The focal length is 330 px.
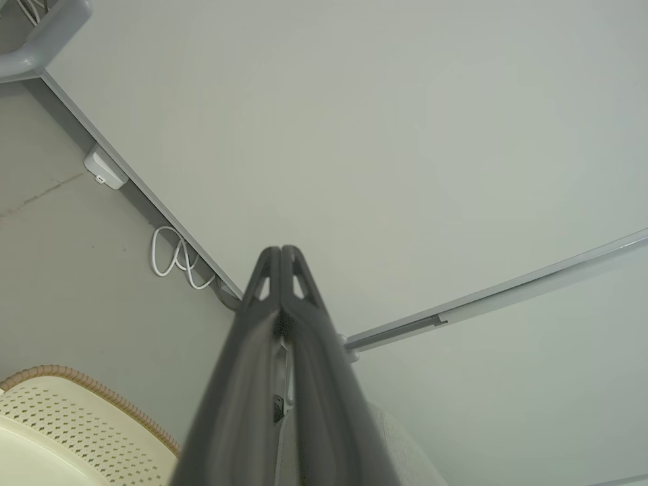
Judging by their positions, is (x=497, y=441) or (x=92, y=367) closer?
(x=92, y=367)

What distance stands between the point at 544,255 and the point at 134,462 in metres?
0.895

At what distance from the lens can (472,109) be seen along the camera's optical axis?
0.627m

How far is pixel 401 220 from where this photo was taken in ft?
2.475

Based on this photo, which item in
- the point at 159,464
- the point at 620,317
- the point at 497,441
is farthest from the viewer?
the point at 497,441

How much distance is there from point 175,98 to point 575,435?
1.571 metres

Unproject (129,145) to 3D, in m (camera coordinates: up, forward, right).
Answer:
(0.209, 0.657, -0.413)

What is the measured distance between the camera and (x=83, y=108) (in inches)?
24.16

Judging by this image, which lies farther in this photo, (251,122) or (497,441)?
(497,441)

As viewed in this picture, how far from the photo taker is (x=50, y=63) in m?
0.566

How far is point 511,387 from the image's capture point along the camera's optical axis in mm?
1048

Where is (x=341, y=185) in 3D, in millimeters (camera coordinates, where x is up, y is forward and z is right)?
(124, 709, 38)

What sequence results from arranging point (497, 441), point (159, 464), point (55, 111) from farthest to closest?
1. point (497, 441)
2. point (55, 111)
3. point (159, 464)

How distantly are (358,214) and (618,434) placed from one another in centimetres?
122.4

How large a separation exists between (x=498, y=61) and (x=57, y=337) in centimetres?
87.2

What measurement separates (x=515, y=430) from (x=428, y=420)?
0.965ft

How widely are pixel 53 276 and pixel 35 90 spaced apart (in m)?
0.427

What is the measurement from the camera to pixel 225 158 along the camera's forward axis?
67.5 cm

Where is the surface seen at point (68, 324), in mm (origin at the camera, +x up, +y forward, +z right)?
(-137, 507, -426)

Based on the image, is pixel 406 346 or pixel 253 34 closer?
pixel 253 34

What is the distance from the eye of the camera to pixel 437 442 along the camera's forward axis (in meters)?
1.229

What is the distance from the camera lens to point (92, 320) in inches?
21.61

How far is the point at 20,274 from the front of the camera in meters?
0.468
